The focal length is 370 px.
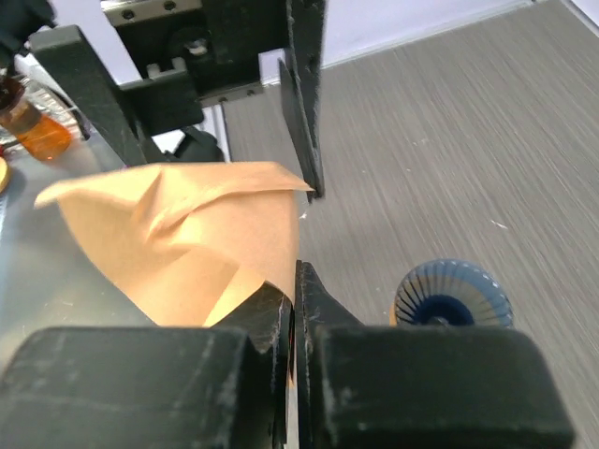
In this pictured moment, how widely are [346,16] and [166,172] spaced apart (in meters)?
0.742

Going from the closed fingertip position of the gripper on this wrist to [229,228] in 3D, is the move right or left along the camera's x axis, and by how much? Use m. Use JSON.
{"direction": "left", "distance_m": 0.021}

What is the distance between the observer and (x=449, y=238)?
0.537 metres

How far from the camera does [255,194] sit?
0.132m

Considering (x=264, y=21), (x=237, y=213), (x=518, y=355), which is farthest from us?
(x=264, y=21)

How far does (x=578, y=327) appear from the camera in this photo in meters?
0.454

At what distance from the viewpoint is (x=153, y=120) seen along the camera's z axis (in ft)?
0.762

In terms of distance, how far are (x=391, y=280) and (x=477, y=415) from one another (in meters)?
0.511

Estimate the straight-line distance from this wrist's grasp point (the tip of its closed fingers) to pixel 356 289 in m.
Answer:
0.393

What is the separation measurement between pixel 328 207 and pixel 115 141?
1.404 feet

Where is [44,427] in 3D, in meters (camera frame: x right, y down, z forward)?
(-0.021, 0.016, 0.029)

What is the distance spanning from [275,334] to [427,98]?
680mm

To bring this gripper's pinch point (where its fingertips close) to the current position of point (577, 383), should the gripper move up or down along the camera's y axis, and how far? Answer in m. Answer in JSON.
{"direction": "down", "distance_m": 0.170}

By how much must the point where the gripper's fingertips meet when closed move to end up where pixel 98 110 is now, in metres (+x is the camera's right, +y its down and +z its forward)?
(-0.098, -0.074, 0.032)

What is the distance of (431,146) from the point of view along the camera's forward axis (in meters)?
0.613

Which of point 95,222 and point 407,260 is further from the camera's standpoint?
point 407,260

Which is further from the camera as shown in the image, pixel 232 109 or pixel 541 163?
pixel 232 109

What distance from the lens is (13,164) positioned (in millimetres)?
776

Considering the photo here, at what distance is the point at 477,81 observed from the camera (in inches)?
25.97

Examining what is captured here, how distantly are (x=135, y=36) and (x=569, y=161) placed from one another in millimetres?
621

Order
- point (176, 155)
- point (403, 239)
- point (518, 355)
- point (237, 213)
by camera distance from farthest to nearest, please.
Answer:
point (403, 239), point (176, 155), point (237, 213), point (518, 355)

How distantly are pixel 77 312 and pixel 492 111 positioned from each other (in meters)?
0.769

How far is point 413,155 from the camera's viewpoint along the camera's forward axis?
0.612 metres

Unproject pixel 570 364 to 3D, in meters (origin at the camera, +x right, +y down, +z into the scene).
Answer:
(0.326, 0.170, 0.438)

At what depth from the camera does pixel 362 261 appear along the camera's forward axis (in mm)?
544

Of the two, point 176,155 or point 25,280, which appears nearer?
point 176,155

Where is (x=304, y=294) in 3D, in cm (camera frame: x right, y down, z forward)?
(0.1, 2.0, 10.3)
